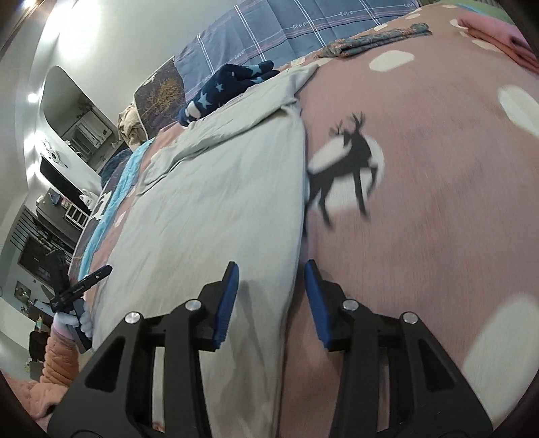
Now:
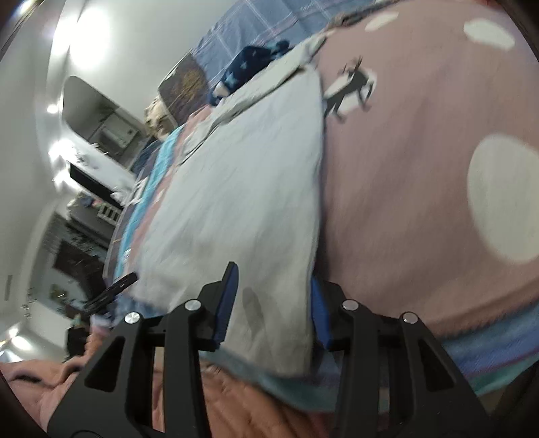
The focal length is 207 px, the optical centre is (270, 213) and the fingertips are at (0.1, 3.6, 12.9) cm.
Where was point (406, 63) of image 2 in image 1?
[426, 143]
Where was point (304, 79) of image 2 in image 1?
[285, 129]
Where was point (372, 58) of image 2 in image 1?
[378, 120]
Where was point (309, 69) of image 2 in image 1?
[292, 116]
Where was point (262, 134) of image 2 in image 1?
[228, 192]
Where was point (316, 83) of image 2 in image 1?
[299, 140]
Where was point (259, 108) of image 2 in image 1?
[228, 152]
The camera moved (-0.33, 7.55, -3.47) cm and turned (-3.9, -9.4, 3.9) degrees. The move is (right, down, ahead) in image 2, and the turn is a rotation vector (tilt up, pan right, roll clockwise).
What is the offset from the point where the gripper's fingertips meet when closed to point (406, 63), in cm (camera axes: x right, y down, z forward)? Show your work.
Same point in image 1: (426, 143)
Lens distortion: too large to triangulate
Estimated depth ≈ 12.1 cm
Right of the camera ≈ 12.7 cm
Down from the camera ≈ -14.0 cm
From the fingertips = (right, down, depth) - fingertips = (12.7, -14.0, 12.1) - (0.1, 3.6, 12.9) = (12.6, -17.6, -0.8) cm
Between the fingers? no
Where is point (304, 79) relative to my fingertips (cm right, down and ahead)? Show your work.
Same point in image 1: (285, 129)
Lens distortion: too large to triangulate
Estimated depth ≈ 22.4 cm
Right of the camera ≈ 4.5 cm
Down from the camera ≈ -17.4 cm
From the fingertips = (right, down, depth) - fingertips = (4.5, -17.4, 22.4) - (0.1, 3.6, 12.9) = (4.4, -21.0, 9.5) cm
Between the fingers? no
